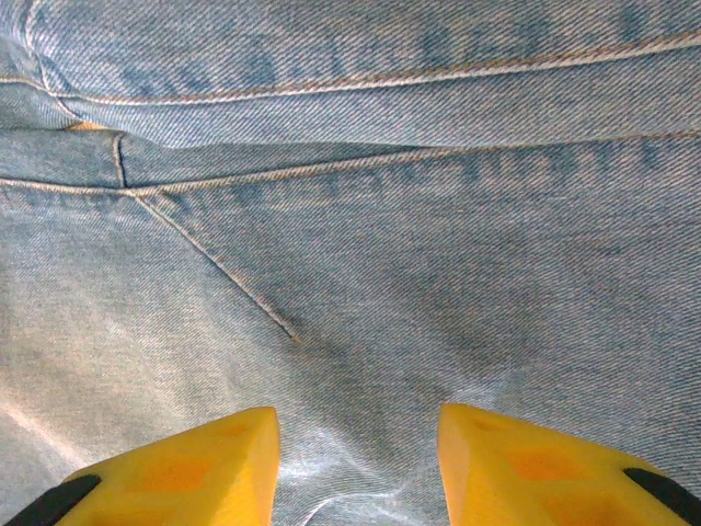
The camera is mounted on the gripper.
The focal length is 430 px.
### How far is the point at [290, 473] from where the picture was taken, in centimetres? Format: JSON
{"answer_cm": 18.5}

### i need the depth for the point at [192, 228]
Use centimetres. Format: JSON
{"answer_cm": 16.7}

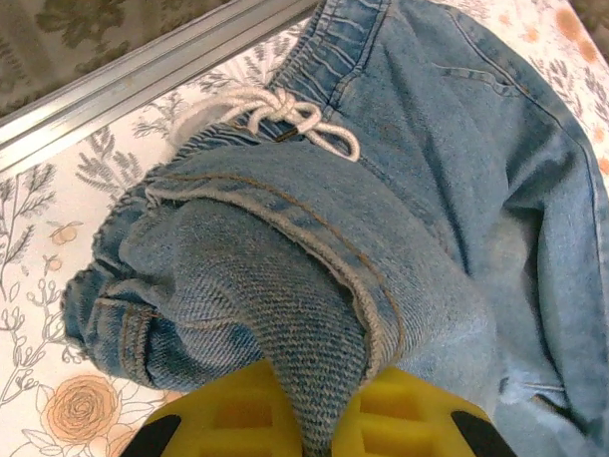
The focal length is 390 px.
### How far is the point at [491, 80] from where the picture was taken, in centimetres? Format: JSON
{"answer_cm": 34.3}

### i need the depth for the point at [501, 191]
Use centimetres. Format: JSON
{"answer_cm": 33.9}

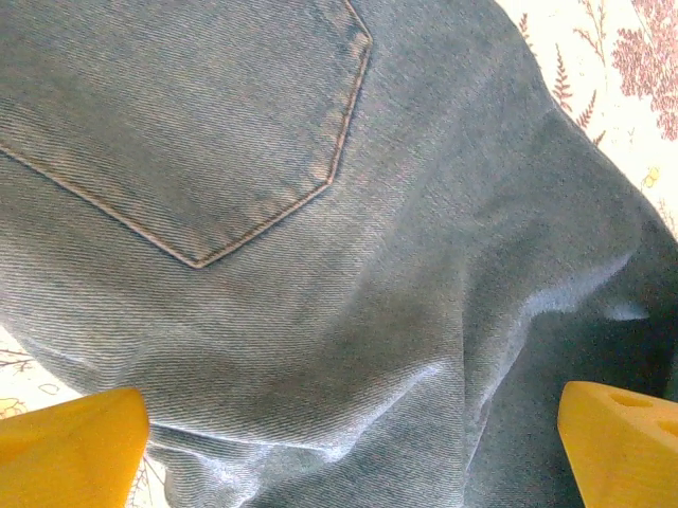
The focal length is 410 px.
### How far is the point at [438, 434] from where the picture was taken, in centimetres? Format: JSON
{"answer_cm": 17.5}

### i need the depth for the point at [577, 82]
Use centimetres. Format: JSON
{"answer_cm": 26.7}

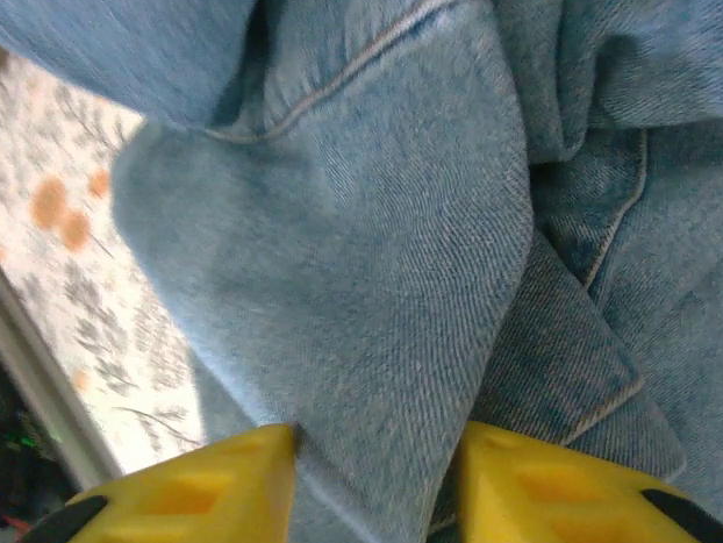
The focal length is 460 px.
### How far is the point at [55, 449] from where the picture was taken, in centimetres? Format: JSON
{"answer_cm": 30.5}

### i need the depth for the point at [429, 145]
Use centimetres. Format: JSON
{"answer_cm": 9.6}

